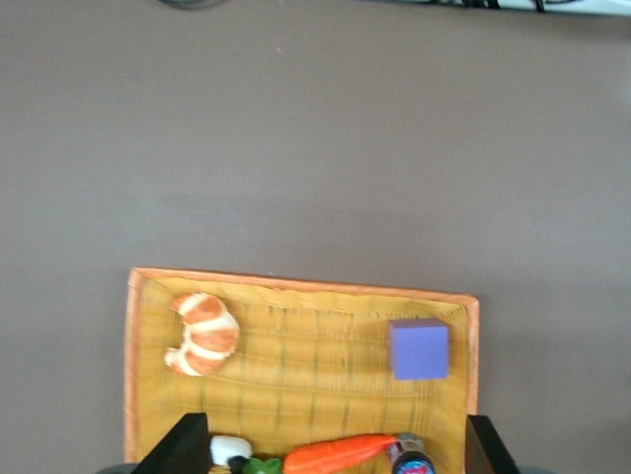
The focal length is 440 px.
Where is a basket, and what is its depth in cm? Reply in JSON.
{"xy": [307, 377], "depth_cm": 55.9}
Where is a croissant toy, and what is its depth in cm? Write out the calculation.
Pixel: (211, 332)
Edge pixels: (198, 375), (207, 295)
Span in pixels = √((207 - 198)² + (375 - 295)²) = 81 px
Real span ≈ 9.4 cm
Depth = focal length · real span / span in pixels = 440 · 9.4 / 81 = 51.1 cm
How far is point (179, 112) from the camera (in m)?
0.542
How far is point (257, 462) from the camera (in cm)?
53.9
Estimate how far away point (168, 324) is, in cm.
53.1
